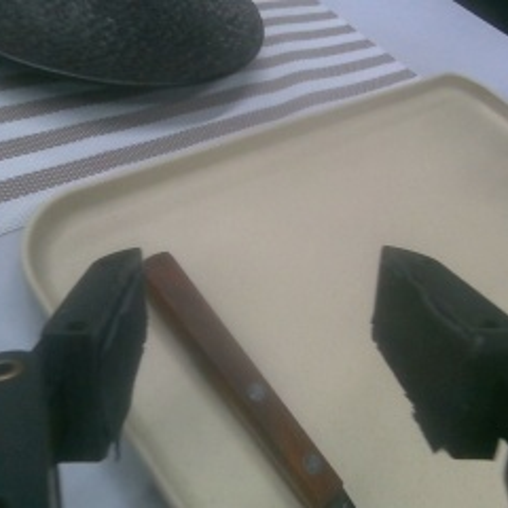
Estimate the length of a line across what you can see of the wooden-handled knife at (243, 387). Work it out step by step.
Actual span ~ 1.4 cm
Opposite edges: (228, 399), (260, 375)
Span in pixels = sqrt((260 - 228)**2 + (399 - 375)**2) = 40 px
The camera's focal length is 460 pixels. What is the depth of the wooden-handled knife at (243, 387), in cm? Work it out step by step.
Depth = focal length * actual span / span in pixels = 460 * 1.4 / 40 = 16.1 cm
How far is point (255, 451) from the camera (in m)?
0.149
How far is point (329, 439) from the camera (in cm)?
15.8
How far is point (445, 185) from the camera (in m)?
0.278
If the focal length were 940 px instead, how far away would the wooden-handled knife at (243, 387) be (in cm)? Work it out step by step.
Depth = focal length * actual span / span in pixels = 940 * 1.4 / 40 = 32.9 cm
